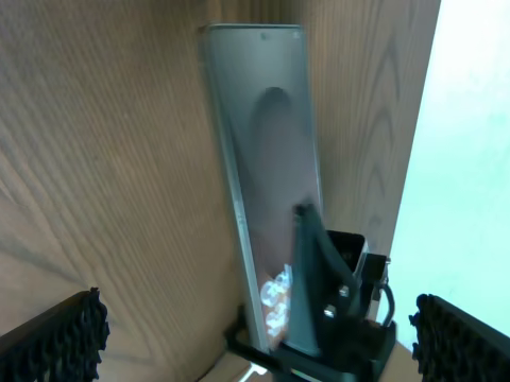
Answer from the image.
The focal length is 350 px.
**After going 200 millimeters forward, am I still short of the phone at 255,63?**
no

